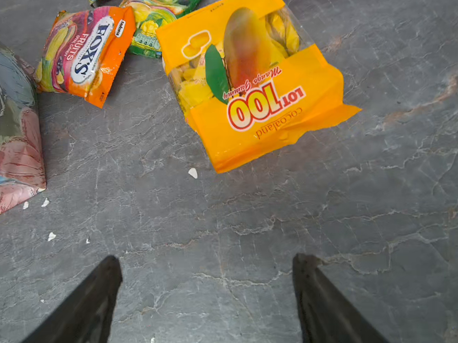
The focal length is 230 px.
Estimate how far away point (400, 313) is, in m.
0.178
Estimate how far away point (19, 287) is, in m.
0.263
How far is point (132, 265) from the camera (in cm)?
24.1
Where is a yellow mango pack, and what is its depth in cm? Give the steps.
Location: (258, 86)
Opposite edges: (218, 1), (287, 144)
Span in the image = sqrt((287 - 218)^2 + (144 - 1)^2) = 159 px
Physical span: about 15.6 cm
Distance = focal length * physical span / span in the image = 230 * 15.6 / 159 = 22.6 cm
